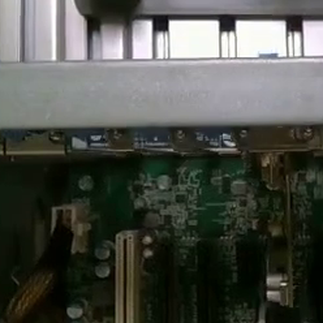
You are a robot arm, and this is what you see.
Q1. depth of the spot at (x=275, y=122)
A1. 0.12 meters

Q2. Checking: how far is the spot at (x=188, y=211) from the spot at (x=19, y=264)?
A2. 0.09 meters

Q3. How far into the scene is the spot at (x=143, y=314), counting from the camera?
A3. 0.28 meters

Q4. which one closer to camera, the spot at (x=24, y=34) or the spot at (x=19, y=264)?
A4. the spot at (x=19, y=264)

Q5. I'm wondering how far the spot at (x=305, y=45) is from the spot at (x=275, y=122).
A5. 0.18 meters

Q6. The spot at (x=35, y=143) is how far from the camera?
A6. 0.17 meters

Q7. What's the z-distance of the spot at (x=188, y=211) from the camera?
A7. 0.28 meters

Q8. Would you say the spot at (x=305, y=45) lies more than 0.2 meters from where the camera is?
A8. yes

